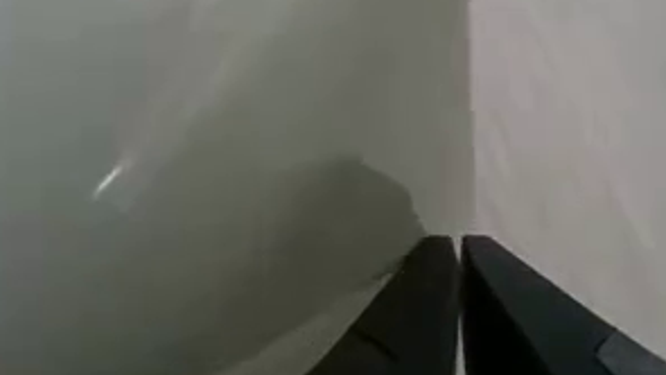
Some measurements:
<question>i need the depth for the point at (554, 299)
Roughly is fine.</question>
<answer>8 centimeters</answer>
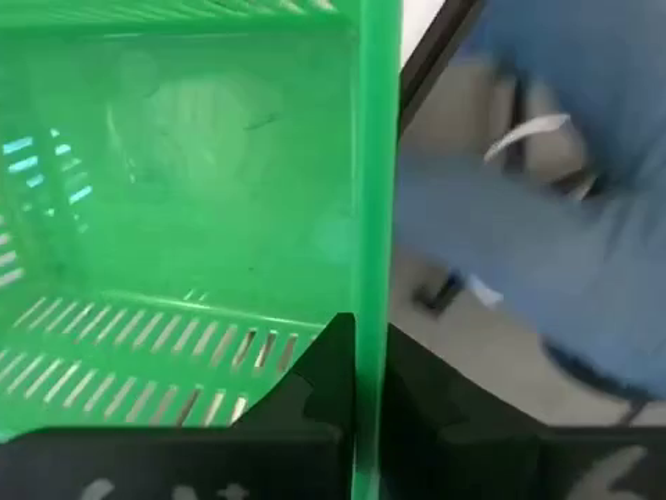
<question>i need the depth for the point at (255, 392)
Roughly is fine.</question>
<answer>18 centimeters</answer>
